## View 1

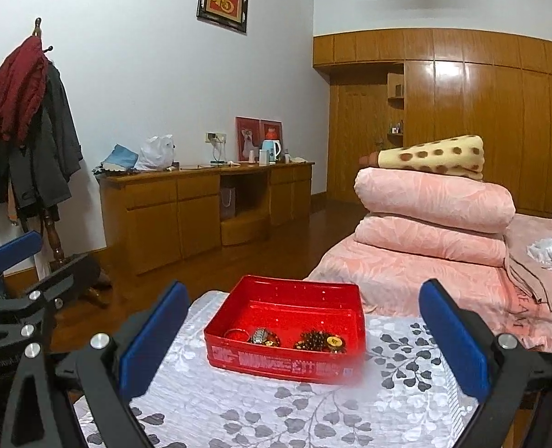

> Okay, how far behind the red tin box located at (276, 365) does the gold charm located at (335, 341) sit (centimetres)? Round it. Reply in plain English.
Roughly 8 cm.
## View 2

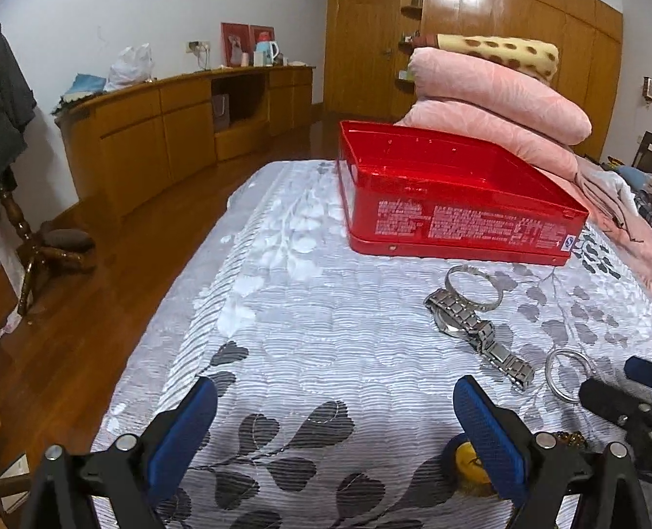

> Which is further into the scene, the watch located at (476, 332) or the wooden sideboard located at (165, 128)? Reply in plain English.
The wooden sideboard, it's more distant.
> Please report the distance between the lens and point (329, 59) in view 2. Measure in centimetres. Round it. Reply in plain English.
Looks like 327 cm.
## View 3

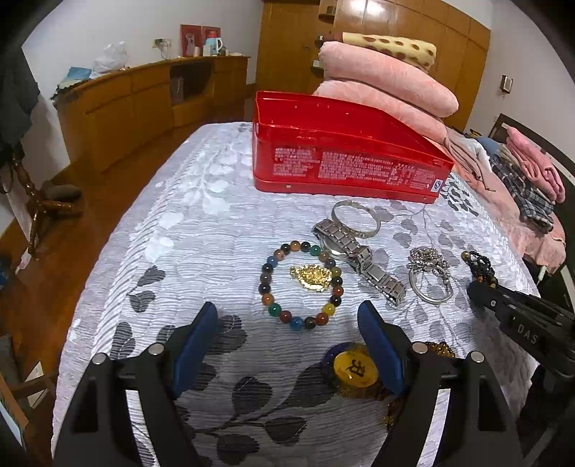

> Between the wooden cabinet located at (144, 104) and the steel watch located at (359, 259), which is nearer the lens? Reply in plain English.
Going with the steel watch.
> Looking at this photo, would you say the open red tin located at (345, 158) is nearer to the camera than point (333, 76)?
Yes.
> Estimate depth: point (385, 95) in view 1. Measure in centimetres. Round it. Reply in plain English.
It's about 344 cm away.
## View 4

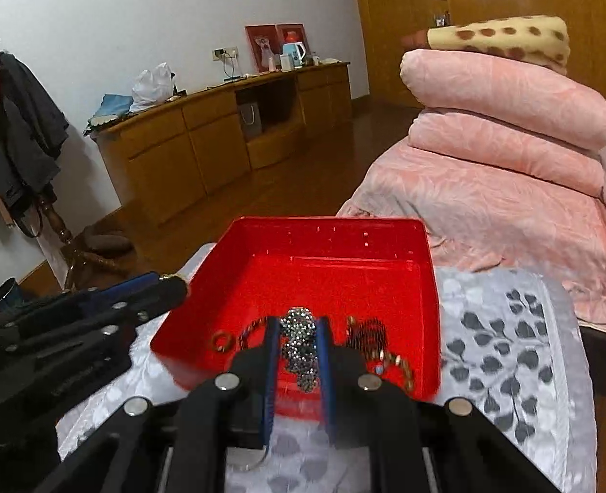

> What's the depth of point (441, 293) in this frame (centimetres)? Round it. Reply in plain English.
That's 32 cm.
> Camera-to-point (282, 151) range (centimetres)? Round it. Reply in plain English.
I'd estimate 199 cm.
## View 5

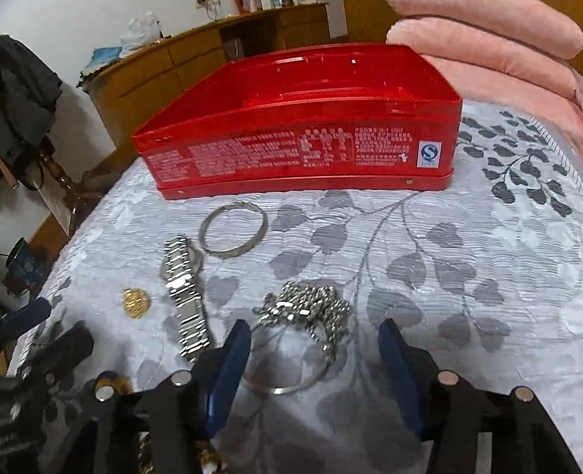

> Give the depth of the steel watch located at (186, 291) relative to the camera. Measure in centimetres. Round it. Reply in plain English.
15 cm, roughly.
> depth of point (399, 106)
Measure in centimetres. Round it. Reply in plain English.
Its depth is about 14 cm.
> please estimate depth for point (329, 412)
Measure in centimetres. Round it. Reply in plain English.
Looks like 10 cm.
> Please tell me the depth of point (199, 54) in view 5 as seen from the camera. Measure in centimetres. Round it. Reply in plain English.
That's 133 cm.
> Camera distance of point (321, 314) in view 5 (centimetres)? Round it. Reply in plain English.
13 cm from the camera.
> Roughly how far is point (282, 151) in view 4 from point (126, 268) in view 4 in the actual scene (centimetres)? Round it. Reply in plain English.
Roughly 127 cm.
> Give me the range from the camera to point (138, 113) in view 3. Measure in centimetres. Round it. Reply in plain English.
Estimated at 103 cm.
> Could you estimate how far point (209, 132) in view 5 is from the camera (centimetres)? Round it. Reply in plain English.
17 cm, roughly.
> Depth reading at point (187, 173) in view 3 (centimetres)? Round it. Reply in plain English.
Close to 22 cm.
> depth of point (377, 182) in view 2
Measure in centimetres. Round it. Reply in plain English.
I'd say 20 cm.
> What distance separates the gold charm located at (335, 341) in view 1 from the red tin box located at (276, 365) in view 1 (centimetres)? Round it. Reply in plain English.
My estimate is 13 cm.
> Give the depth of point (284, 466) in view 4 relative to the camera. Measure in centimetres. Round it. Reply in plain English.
That's 20 cm.
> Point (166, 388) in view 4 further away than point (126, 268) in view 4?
No.
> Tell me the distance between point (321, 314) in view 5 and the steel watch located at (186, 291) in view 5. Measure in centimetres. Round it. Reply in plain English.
roughly 8 cm
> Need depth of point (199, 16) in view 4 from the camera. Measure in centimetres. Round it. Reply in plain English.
About 159 cm.
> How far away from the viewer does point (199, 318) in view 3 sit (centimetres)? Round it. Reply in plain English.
The depth is 9 cm.
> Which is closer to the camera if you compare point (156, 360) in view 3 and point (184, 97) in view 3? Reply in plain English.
That's point (156, 360) in view 3.
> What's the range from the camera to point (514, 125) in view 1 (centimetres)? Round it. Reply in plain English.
Roughly 218 cm.
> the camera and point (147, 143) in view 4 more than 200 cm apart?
No.
